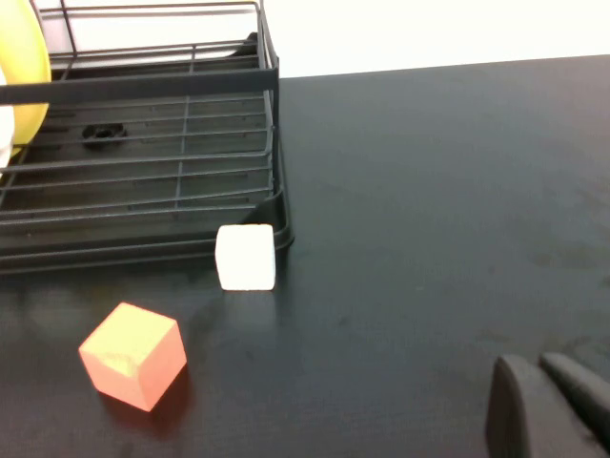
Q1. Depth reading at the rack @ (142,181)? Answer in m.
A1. 0.396

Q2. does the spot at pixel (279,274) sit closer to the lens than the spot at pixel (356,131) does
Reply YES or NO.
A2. YES.

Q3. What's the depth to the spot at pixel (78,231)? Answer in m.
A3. 0.355

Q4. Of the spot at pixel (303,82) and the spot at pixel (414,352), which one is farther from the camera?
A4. spot at pixel (303,82)

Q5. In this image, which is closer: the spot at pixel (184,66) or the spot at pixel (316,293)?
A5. spot at pixel (316,293)

